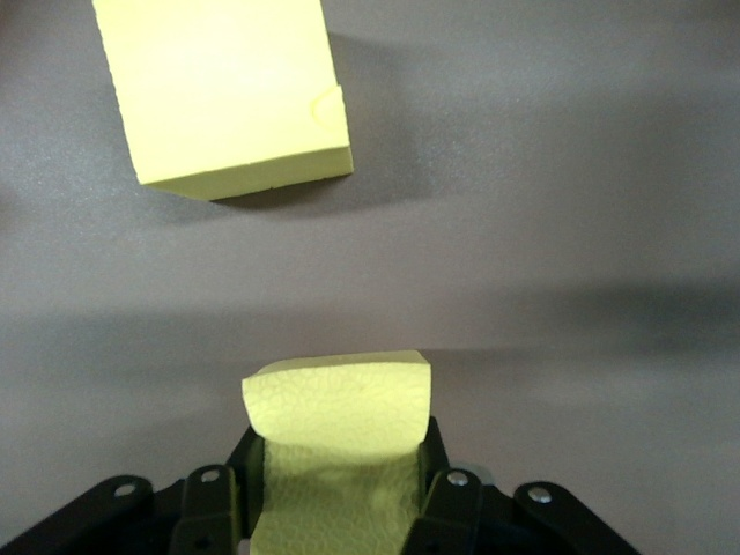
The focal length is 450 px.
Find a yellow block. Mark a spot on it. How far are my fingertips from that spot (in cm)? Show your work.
Where the fingertips would meet: at (345, 451), depth ~ 16.4 cm
Yellow block: at (229, 93), depth ~ 12.8 cm
Forward = object depth - fingertip depth = 12.8 - 16.4 = -3.6 cm
Right of the fingertips ~ -3.1 cm
Down from the fingertips ~ -11.7 cm
Distance = sqrt(forward**2 + right**2 + down**2) = sqrt((-3.6)**2 + (-3.1)**2 + (-11.7)**2) = 12.6 cm
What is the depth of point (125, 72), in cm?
12.7
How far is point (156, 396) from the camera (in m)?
0.197
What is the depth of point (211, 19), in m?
0.126
